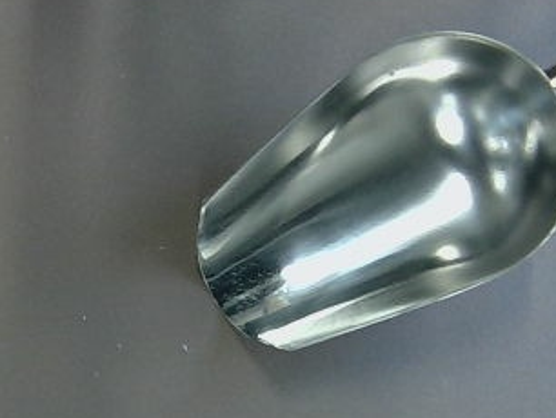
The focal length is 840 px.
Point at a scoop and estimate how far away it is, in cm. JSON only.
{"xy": [395, 189], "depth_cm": 33.0}
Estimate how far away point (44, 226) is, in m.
0.357
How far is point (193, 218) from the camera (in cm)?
35.7
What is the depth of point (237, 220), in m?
0.340
